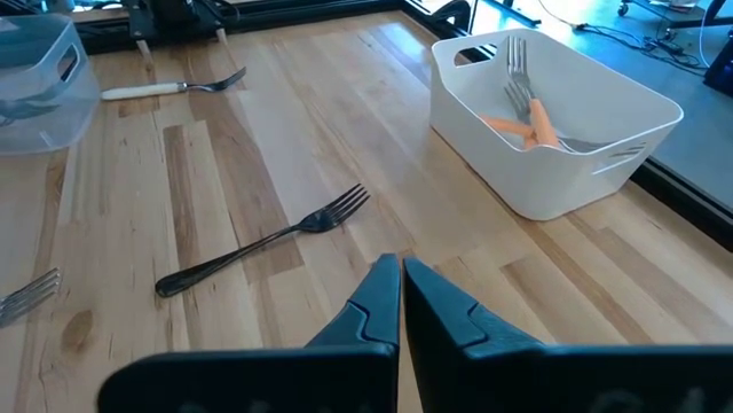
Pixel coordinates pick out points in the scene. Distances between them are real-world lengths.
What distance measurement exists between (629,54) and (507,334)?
3.233 meters

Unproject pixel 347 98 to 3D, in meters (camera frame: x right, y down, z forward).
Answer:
(-0.031, -0.132, 0.452)

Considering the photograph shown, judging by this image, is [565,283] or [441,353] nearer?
[441,353]

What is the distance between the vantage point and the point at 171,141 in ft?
1.260

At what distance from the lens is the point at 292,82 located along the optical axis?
1.557 ft

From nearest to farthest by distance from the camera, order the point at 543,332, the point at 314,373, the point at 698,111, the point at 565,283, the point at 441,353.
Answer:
1. the point at 314,373
2. the point at 441,353
3. the point at 543,332
4. the point at 565,283
5. the point at 698,111

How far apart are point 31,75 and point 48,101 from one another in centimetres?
2.5

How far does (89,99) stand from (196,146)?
152 millimetres

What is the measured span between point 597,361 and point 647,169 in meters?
0.393

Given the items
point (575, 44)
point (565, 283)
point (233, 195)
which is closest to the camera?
point (565, 283)

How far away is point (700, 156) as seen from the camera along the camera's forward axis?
1785mm

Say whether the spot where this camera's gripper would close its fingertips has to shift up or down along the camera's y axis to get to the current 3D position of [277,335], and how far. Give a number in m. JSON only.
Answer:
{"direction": "down", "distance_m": 0.067}

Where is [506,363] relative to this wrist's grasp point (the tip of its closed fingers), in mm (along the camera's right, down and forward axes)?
(5, 0, -65)

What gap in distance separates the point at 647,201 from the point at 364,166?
265mm

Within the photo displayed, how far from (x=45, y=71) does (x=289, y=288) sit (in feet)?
1.049

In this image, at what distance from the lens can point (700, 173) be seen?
1.697 metres

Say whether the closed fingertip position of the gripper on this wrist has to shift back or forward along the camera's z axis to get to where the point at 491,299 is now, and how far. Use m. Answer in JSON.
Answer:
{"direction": "forward", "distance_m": 0.159}

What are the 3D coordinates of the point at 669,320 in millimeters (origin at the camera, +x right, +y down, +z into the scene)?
(208, 80, 260)

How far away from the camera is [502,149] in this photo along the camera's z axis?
1.000 feet

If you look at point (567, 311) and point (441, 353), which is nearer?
point (441, 353)

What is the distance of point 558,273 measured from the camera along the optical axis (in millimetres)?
285

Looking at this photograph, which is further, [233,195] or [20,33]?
[20,33]

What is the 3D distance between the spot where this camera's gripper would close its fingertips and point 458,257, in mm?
193

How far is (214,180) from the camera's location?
1.133 feet

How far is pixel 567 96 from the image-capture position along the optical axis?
0.383 meters

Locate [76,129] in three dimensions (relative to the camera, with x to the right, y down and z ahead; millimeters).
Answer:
(-313, -82, 387)

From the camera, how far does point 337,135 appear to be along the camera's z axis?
1.306ft
